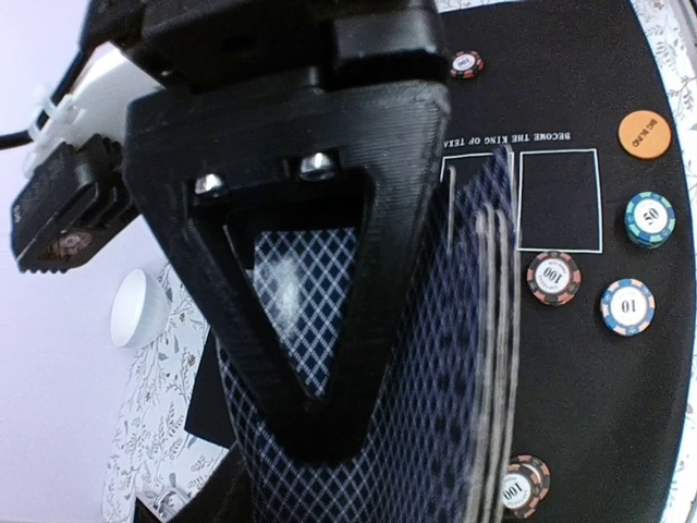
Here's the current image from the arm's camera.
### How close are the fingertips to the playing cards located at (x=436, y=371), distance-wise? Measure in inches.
1.8 inches

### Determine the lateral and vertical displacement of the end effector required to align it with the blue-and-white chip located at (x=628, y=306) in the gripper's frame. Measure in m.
0.195 metres right, 0.032 metres down

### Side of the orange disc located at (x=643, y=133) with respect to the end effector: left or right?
Right

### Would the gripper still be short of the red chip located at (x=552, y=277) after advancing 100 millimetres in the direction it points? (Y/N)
Y

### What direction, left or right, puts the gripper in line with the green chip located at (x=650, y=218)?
Right

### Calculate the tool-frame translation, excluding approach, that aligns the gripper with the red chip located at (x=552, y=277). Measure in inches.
5.9 inches right, 1.2 inches down

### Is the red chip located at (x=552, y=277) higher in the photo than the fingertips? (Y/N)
Y

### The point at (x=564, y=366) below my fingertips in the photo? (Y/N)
N

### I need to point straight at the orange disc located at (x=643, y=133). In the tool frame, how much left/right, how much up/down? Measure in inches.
10.0 inches right, 3.2 inches up

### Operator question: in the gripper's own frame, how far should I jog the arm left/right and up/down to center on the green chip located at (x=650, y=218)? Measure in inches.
8.7 inches right, 0.9 inches up

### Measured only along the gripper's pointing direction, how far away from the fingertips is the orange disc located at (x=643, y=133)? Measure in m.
0.196 metres

